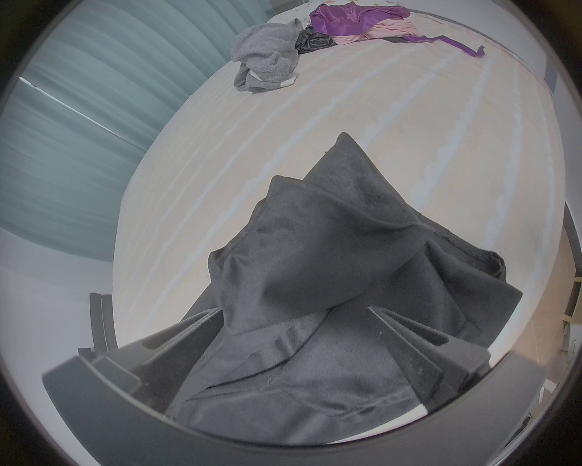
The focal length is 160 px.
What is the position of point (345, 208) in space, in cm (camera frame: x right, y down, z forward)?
(4.6, -2.0, 12.9)

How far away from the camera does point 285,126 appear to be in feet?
0.64

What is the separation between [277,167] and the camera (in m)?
0.18

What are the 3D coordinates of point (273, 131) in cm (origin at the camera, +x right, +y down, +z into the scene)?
(-2.5, -14.5, 20.1)

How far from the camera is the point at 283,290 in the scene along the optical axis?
0.14m

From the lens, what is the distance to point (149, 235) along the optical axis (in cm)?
31.0

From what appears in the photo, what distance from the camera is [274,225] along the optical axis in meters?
0.16

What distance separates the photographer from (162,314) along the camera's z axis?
0.714 ft

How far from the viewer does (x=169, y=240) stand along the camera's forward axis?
250 millimetres

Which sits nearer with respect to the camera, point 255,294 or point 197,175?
point 255,294

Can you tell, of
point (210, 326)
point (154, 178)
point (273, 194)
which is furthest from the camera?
point (154, 178)

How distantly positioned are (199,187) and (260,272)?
201 mm

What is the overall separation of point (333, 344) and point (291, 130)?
24.4 centimetres

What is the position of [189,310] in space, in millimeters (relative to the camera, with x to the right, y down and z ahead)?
(-143, 111, 184)

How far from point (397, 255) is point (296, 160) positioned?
0.14 m

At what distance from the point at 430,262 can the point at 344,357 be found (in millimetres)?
97

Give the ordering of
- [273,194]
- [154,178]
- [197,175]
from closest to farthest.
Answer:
[273,194], [197,175], [154,178]

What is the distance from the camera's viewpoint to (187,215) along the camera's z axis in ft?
0.79

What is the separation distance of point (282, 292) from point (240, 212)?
0.11 metres

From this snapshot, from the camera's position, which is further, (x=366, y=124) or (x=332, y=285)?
(x=366, y=124)

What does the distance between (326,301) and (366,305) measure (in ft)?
0.10

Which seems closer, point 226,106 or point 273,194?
point 273,194

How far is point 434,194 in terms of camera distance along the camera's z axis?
0.11 m
